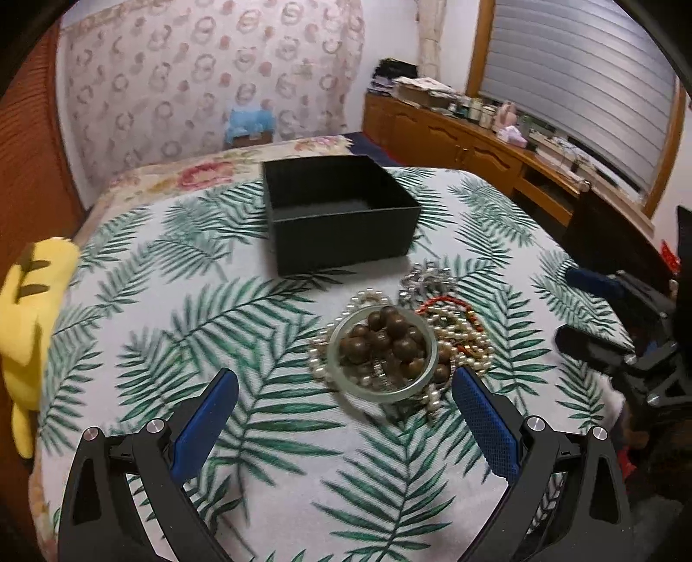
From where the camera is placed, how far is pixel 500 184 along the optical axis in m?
1.131

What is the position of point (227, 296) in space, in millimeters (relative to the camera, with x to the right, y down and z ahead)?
(-97, 2, 204)

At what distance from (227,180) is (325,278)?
959mm

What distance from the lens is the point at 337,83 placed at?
64.36 inches

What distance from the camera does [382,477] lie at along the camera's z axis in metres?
0.127

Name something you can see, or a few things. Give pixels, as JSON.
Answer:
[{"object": "stiff bangle", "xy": [383, 352]}]

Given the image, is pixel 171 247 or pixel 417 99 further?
pixel 417 99

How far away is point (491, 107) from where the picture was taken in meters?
1.220

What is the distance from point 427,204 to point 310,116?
77.62 inches

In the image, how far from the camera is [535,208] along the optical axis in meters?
1.118

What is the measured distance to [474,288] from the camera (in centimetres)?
23.7

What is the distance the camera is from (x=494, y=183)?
1166 millimetres

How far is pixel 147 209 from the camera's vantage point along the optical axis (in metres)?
0.281

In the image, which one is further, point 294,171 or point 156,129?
point 156,129

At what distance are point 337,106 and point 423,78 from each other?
2.442ft

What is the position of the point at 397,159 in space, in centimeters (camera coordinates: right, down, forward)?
(38.8, -101.0, 178.9)

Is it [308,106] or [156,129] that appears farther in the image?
[308,106]

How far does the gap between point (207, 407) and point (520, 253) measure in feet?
1.182
